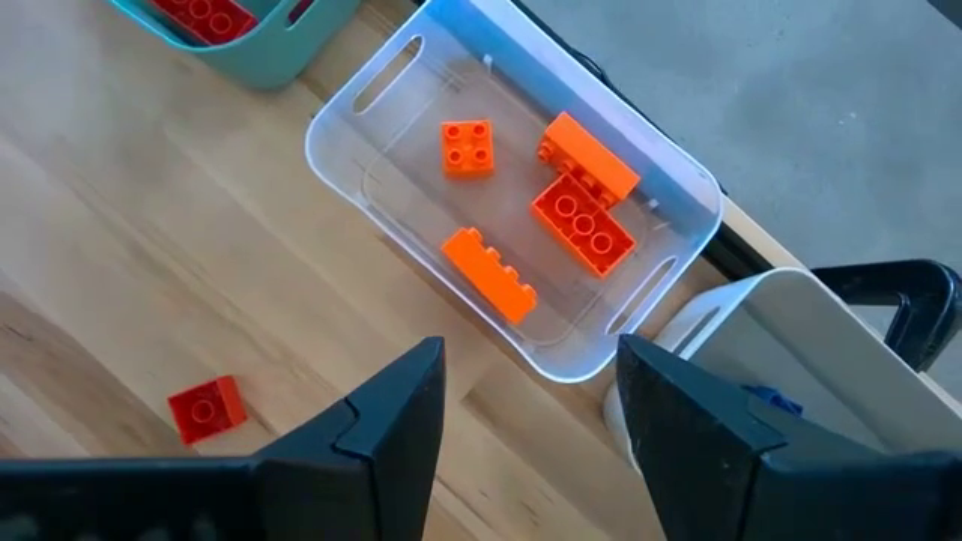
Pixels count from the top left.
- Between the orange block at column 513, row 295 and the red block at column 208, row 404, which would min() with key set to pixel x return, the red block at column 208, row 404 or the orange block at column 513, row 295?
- The red block.
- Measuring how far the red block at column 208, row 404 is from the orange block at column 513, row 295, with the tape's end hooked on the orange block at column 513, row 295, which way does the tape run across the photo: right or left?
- Left.
